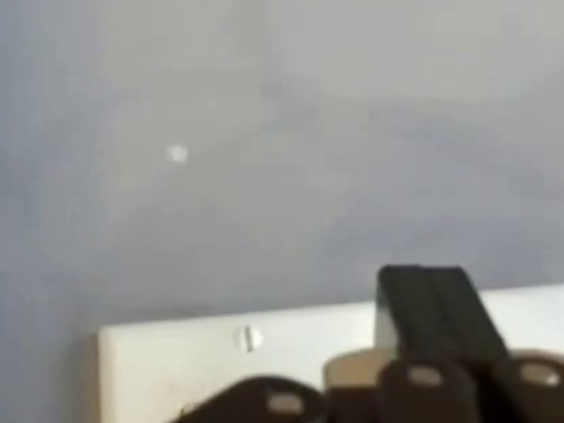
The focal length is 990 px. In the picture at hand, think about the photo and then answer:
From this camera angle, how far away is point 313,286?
9.37 inches

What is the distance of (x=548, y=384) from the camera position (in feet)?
0.417

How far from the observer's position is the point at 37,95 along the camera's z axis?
0.262 m

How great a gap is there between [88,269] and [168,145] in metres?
0.041

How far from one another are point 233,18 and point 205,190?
0.058 m

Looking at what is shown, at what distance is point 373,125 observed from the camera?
0.265 meters

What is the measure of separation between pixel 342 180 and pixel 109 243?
0.061 meters

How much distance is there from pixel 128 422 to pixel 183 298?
3.5 cm

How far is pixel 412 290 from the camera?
0.512ft

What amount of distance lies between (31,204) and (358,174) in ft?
0.272

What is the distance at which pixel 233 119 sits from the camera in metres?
0.263

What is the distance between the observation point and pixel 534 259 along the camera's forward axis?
0.246 metres

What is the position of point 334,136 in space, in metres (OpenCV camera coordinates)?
(0.013, -0.020, 0.262)

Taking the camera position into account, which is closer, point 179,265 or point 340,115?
point 179,265

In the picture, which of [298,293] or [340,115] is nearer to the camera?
[298,293]

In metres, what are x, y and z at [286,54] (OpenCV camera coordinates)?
(0.001, -0.043, 0.276)

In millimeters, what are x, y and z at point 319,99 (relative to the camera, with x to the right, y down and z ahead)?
(10, -30, 268)

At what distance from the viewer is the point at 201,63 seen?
272 mm

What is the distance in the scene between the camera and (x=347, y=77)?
0.273m

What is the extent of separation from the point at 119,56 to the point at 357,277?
9.1 centimetres
